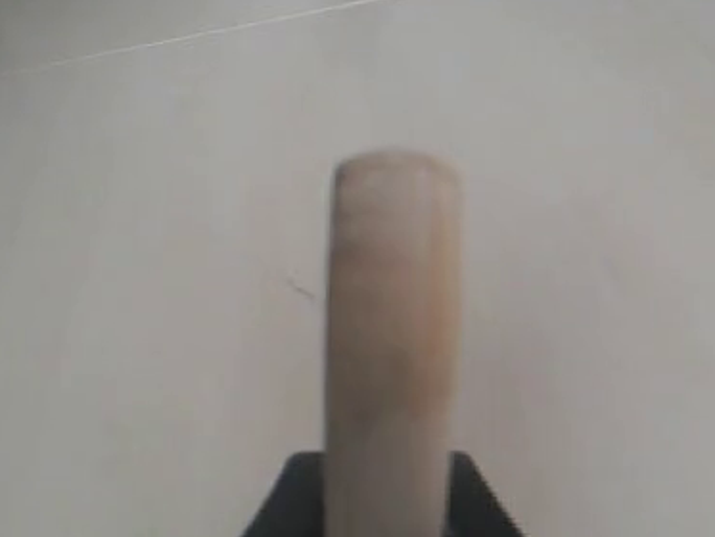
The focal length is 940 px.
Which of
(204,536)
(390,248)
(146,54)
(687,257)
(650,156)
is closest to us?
(390,248)

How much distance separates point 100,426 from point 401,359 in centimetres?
34.8

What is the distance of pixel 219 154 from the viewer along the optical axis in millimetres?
581

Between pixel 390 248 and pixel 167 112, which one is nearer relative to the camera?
pixel 390 248

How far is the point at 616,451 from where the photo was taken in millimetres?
337

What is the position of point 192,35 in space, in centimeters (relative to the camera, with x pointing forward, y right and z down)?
(75.3, -13.1, -18.5)

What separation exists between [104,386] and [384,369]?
0.366m

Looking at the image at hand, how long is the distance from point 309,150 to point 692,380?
0.282 metres

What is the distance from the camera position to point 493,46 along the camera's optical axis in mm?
629

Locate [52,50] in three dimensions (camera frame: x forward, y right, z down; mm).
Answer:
(786, -251, -179)

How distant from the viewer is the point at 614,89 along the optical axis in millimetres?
551

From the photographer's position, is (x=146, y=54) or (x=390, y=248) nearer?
(x=390, y=248)

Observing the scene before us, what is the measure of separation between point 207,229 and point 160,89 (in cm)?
20.7

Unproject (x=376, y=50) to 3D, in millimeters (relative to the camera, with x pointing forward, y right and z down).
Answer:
(663, 14, -153)

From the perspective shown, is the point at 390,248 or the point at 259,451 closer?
the point at 390,248

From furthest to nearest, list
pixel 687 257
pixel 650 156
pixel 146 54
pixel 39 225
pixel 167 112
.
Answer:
pixel 146 54, pixel 167 112, pixel 39 225, pixel 650 156, pixel 687 257

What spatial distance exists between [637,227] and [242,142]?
0.257 m

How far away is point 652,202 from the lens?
0.454m

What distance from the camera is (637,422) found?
346 mm

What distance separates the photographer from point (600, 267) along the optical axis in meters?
0.422

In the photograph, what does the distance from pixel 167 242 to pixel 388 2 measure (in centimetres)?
31.7

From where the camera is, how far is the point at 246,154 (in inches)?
22.61

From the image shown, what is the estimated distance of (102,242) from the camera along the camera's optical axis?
52.2 cm
